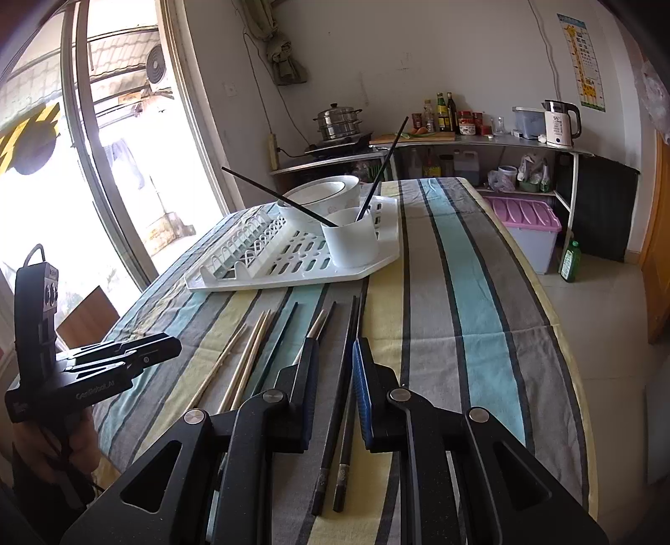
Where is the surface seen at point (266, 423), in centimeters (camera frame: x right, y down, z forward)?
(-1.9, 4.1, 6.5)

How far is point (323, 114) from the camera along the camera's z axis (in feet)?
4.176

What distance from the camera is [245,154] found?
4.188ft

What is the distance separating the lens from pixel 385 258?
318mm

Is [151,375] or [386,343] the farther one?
[151,375]

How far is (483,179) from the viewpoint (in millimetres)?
1314

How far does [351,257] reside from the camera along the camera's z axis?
1.080ft

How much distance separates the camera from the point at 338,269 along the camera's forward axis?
34.2 cm

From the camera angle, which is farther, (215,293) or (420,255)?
(215,293)

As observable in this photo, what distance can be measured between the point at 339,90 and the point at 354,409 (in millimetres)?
1842

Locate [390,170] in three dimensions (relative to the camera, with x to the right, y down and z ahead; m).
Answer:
(0.298, -0.572, 1.224)

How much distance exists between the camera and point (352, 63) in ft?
4.069

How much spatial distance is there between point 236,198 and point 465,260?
1329mm

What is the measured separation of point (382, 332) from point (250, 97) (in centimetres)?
159.5

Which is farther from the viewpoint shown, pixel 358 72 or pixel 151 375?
pixel 358 72

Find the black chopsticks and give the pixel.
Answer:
(348, 377)

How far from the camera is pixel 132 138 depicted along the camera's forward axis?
73.31 inches

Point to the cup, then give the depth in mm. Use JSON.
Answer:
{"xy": [351, 237], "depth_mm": 314}

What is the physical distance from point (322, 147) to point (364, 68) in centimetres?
68.7
